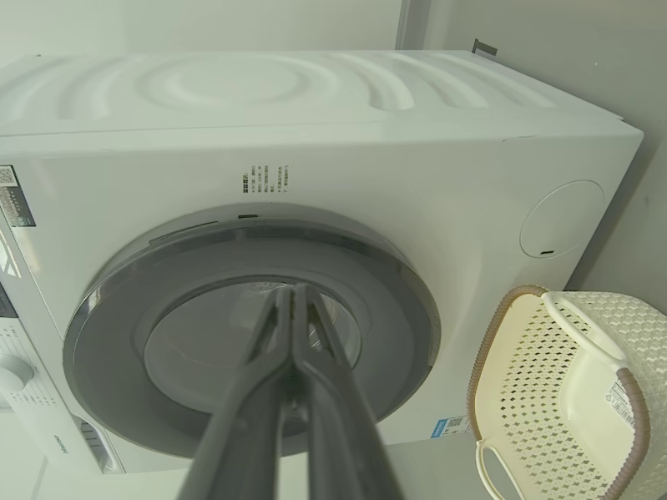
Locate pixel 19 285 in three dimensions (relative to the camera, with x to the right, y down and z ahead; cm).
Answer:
(-29.6, 3.3, 36.3)

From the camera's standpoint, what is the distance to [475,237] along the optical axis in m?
0.426

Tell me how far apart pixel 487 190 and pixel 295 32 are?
64.6 centimetres

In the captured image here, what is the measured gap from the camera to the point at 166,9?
0.774 metres

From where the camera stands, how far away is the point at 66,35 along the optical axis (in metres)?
0.757

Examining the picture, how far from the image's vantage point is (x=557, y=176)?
39.8 centimetres

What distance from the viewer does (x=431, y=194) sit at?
1.265 feet

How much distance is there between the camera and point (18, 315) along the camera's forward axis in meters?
0.385

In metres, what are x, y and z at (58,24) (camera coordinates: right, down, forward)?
(-0.535, -0.441, 0.744)

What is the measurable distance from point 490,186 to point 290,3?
653 mm

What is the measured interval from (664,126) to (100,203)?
50.9 centimetres

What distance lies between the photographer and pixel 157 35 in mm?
796

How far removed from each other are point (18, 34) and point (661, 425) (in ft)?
3.627

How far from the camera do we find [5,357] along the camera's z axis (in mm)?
414

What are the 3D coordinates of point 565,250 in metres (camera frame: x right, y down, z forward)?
(0.249, 0.000, 0.465)

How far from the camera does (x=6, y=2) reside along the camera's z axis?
2.304ft

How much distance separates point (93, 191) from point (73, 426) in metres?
0.350

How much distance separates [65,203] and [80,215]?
0.050 feet
